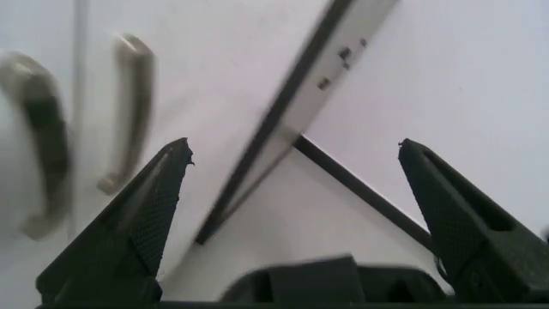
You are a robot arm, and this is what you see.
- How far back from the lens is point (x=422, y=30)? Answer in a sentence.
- It's 35.4 inches away.
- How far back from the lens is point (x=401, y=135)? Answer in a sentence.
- It's 41.8 inches away.
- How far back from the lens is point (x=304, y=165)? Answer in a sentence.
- It's 48.6 inches away.
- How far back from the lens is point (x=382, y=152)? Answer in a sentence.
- It's 44.1 inches away.
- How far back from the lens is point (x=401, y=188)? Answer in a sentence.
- It's 45.2 inches away.
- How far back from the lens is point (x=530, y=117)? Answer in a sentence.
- It's 35.0 inches away.
